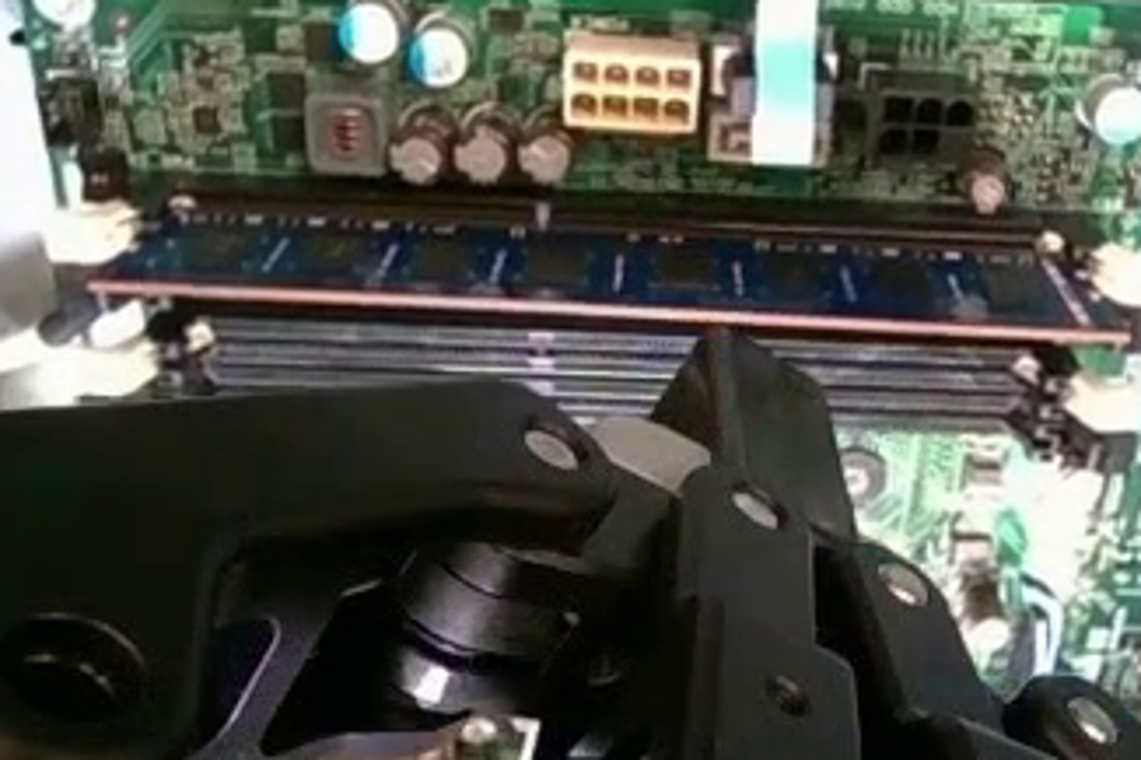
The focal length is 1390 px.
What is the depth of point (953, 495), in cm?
23.7
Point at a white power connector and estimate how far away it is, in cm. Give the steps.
Position in the image: (624, 82)
Edge pixels: (560, 78), (700, 91)
Apparent size = sqrt((700 - 560)^2 + (91 - 78)^2) = 141 px
Actual size: about 1.9 cm
Distance = focal length * actual size / apparent size = 1390 * 1.9 / 141 = 18.7 cm
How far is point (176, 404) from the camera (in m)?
0.093
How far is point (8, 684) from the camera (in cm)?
6.6
